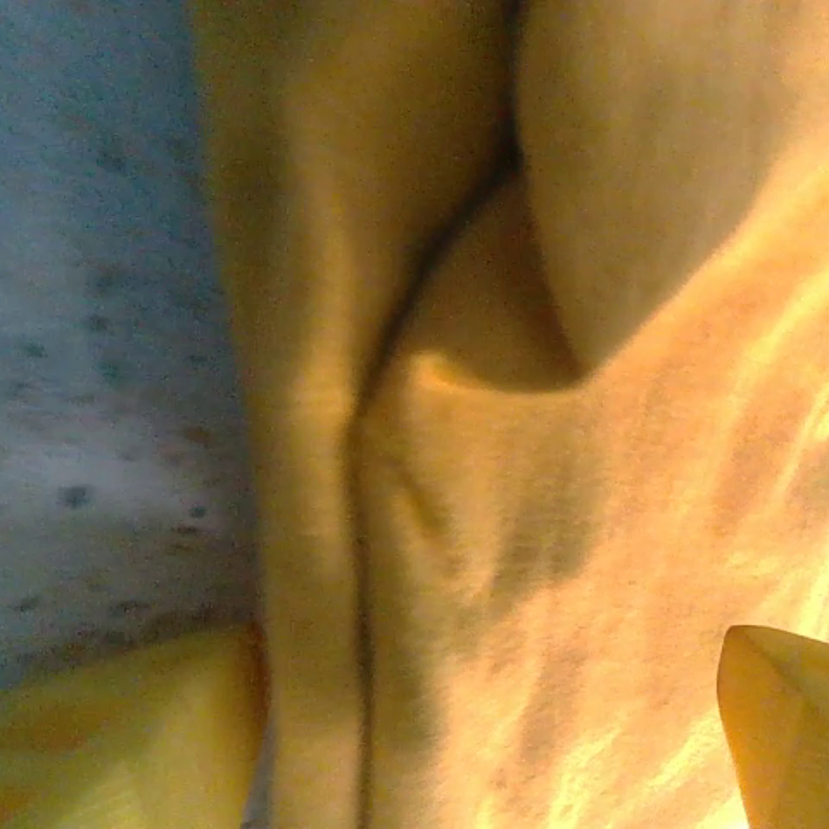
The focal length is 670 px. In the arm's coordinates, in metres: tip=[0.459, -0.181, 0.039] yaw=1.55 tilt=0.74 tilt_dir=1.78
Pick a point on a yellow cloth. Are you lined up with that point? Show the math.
Yellow cloth: pixel (624, 392)
Where the gripper would land, going straight down: (492, 660)
Gap right in the image ≈ 0.021 m
Gap up in the image ≈ 0.034 m
Image right, in the arm's axes = (cos(yaw), sin(yaw)) = (cos(1.55), sin(1.55)) = (0.021, 1.000)
Image up, in the arm's axes = (-sin(yaw), cos(yaw)) = (-1.000, 0.021)
Move = gap right × image right + gap up × image up = 0.021 × (0.021, 1.000) + 0.034 × (-1.000, 0.021) = (-0.034, 0.022) m
Goal = tip + move = (0.459, -0.181) + (-0.034, 0.022) = (0.425, -0.159) m
Length of the move = √((-0.034)² + 0.022²) = 0.040 m
Lined up (within 0.02 m)? 0.040 ≥ 0.02, so no
